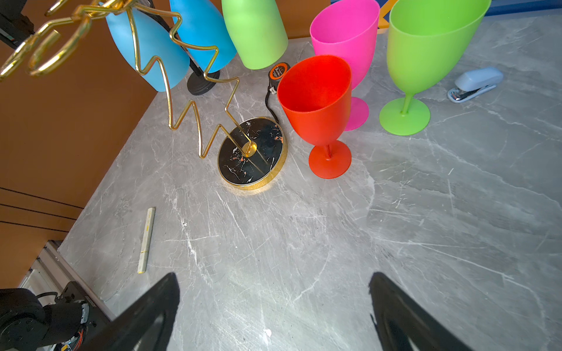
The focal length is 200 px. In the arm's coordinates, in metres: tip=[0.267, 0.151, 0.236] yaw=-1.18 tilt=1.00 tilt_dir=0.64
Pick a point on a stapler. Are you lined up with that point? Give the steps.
Stapler: pixel (475, 82)
Spot straight below the gripper: (332, 285)
Error right in the picture ~ 0.239 m
Error up in the picture ~ 0.246 m
Picture right, in the arm's axes = (cos(yaw), sin(yaw)) = (cos(-1.18), sin(-1.18)) = (0.381, -0.925)
Picture up, in the arm's axes = (-sin(yaw), cos(yaw)) = (0.925, 0.381)
Move = error right * picture right + error up * picture up = 0.239 * (0.381, -0.925) + 0.246 * (0.925, 0.381) = (0.319, -0.127) m
Goal = tip + move = (0.267, 0.151) + (0.319, -0.127) = (0.586, 0.024) m
Length of the move = sqrt(0.319**2 + (-0.127)**2) = 0.343 m
Lined up (within 0.02 m)? 0.343 >= 0.02, so no
